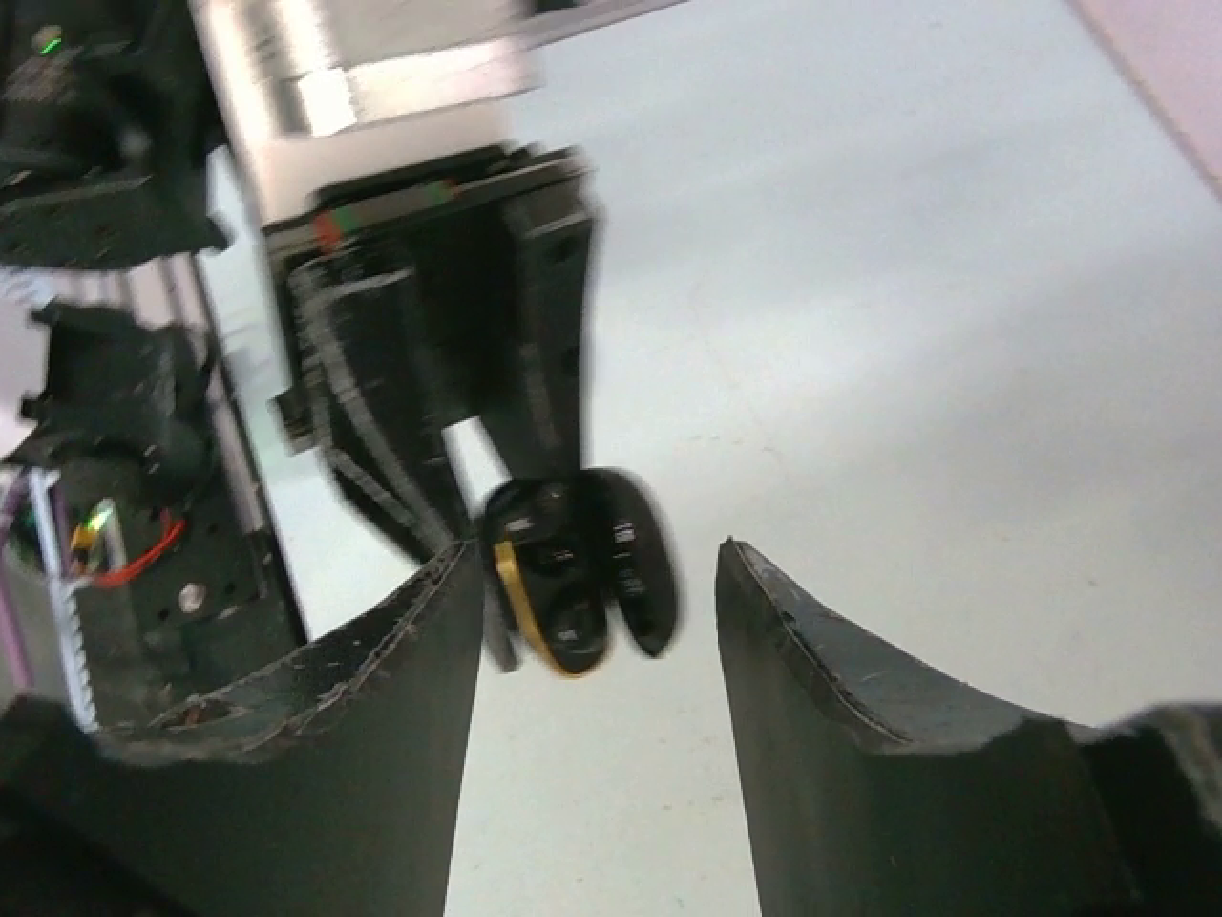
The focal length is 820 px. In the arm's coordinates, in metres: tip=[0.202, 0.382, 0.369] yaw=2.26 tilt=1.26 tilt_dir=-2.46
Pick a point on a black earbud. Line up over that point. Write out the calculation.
Black earbud: at (569, 533)
Going straight down, the gripper lands at: (598, 627)
Error right in the image ≈ -0.008 m
Error up in the image ≈ 0.022 m
Image right, in the arm's axes = (cos(yaw), sin(yaw)) = (cos(2.26), sin(2.26)) = (-0.636, 0.772)
Image up, in the arm's axes = (-sin(yaw), cos(yaw)) = (-0.772, -0.636)
Move = error right × image right + error up × image up = -0.008 × (-0.636, 0.772) + 0.022 × (-0.772, -0.636) = (-0.012, -0.020) m
New position = tip + move = (0.202, 0.382) + (-0.012, -0.020) = (0.190, 0.362) m
Distance to move = √((-0.012)² + (-0.020)²) = 0.023 m
Lined up to begin with (within 0.02 m)? 0.023 ≥ 0.02, so no
